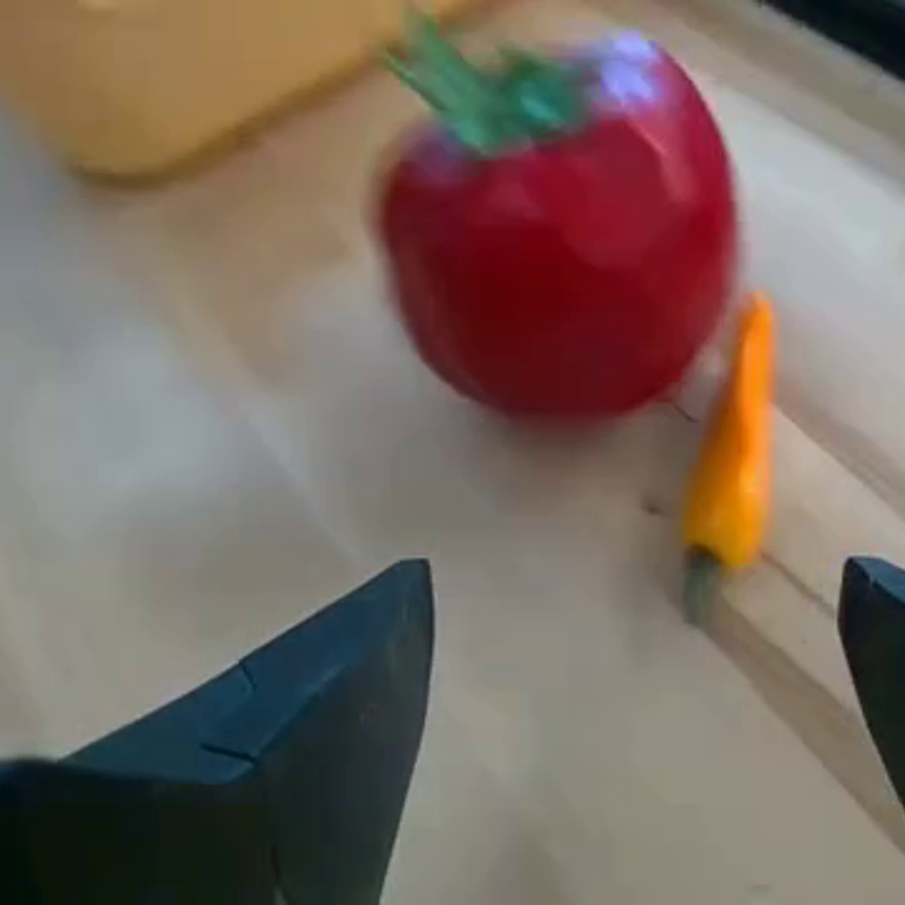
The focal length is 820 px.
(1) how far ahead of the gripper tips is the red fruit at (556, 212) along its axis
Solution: 3.1 cm
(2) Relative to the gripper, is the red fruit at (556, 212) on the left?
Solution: yep
